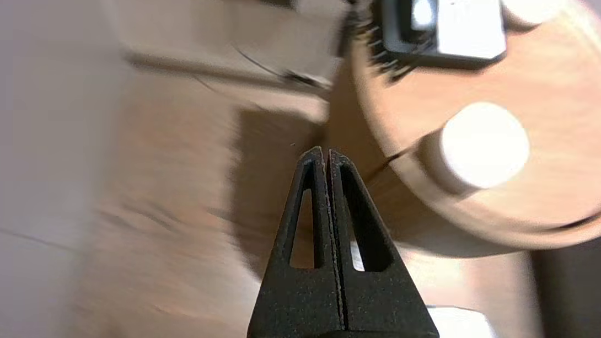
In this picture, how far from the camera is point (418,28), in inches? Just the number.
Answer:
14.0
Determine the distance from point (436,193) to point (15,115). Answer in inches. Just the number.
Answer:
23.3
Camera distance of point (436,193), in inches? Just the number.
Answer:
14.4
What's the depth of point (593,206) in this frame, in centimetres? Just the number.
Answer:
37.8
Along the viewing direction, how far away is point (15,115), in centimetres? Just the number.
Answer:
51.9
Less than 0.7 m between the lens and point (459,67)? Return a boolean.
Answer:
true
